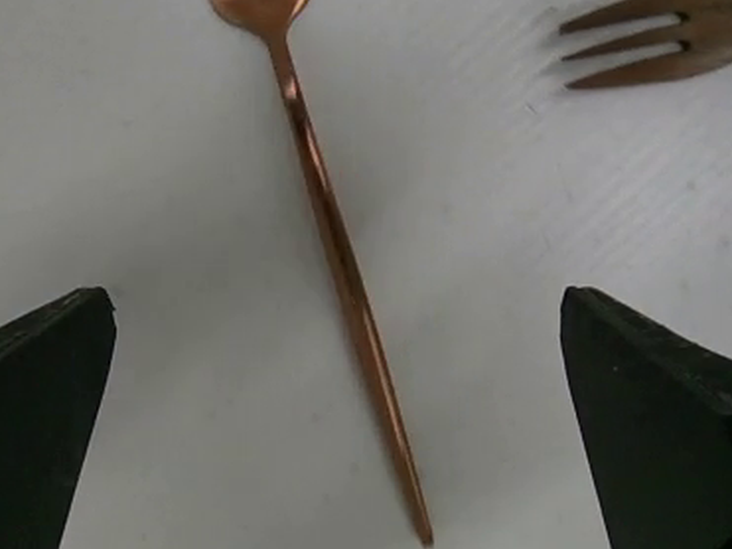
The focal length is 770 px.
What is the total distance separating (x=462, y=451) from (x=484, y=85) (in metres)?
0.105

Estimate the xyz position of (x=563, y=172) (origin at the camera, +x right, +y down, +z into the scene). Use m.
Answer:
(0.052, -0.027, 0.203)

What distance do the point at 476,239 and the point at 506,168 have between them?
0.021m

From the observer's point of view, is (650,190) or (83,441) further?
(650,190)

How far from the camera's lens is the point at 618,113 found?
198mm

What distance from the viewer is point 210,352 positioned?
0.214m

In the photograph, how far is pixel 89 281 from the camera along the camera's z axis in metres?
0.205

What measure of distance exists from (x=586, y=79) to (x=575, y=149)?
1.8 cm

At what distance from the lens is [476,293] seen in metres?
0.213

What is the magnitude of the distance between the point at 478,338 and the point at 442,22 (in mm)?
86

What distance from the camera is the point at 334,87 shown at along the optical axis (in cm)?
19.1

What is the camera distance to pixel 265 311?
21.1cm

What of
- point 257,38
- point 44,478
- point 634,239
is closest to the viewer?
point 44,478

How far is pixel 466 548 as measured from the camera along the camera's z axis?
0.791 feet

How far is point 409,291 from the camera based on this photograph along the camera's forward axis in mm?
211

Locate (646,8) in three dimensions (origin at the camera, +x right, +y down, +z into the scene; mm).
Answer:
(70, -66, 188)

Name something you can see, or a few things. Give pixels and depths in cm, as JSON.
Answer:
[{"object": "darker bronze fork", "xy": [731, 22], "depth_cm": 19.0}, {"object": "copper fork", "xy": [312, 160], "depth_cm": 19.4}]

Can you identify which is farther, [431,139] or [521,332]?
[521,332]
